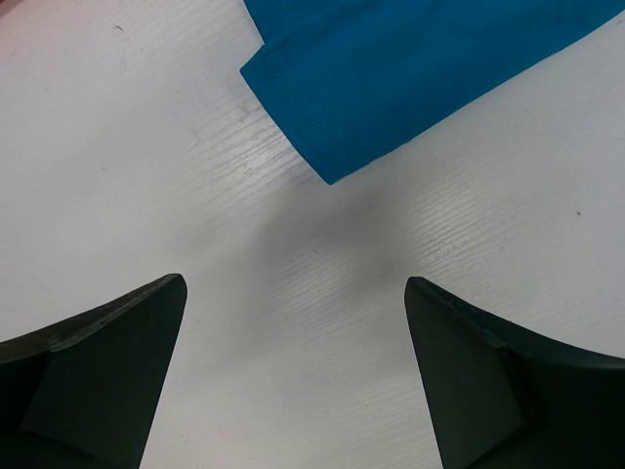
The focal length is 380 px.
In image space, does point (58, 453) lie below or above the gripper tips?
below
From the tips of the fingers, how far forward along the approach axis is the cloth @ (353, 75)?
0.083 m
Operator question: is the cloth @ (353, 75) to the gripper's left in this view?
no
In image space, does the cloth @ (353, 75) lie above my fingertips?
yes
